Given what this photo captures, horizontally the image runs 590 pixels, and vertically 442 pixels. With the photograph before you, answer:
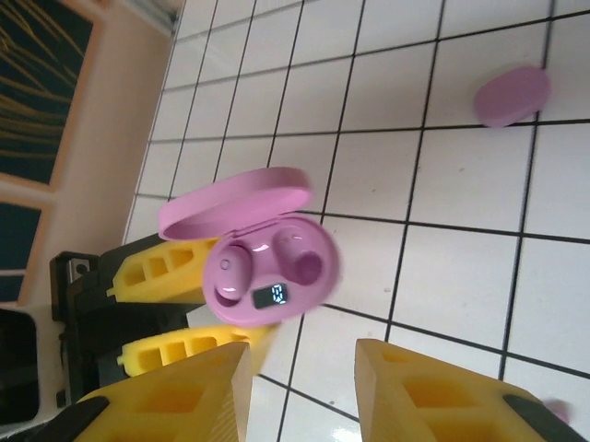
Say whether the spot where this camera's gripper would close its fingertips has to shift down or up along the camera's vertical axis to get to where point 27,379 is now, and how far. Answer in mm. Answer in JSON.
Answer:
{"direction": "down", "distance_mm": 28}

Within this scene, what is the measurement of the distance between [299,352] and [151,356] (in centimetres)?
27.7

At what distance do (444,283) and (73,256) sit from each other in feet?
0.969

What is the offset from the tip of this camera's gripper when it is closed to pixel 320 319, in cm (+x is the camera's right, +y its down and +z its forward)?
(2.6, 6.9, 30.7)

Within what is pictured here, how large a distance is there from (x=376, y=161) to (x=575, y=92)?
0.181 metres

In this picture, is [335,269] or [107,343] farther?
[107,343]

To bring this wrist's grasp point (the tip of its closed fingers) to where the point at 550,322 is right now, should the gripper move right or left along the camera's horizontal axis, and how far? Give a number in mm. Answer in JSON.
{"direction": "right", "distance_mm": 200}

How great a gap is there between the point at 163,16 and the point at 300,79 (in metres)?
0.446

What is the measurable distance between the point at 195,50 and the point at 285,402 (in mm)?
587

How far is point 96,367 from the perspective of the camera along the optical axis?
16.0 centimetres

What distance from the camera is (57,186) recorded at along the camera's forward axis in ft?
2.071

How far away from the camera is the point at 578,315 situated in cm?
27.6

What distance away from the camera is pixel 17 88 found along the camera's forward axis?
0.578 metres

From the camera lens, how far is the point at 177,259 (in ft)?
0.539

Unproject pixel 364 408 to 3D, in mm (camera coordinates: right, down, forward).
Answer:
(16, 41, 81)

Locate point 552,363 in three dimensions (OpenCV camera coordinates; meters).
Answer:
(0.200, 0.107, 0.279)

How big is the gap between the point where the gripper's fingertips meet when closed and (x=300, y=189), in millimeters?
56

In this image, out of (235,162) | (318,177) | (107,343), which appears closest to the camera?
(107,343)

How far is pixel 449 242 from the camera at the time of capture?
34.0 cm

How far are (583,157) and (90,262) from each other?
0.366 meters

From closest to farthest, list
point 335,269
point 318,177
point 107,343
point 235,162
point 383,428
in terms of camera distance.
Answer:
point 383,428 < point 335,269 < point 107,343 < point 318,177 < point 235,162

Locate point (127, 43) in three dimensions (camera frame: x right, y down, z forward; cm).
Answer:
(-32.7, -35.5, 70.6)

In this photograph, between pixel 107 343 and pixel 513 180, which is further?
pixel 513 180

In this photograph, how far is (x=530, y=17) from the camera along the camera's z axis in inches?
13.27

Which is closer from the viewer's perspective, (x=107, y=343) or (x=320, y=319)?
(x=107, y=343)

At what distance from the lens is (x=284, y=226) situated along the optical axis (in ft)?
0.477

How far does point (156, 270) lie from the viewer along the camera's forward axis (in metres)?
0.164
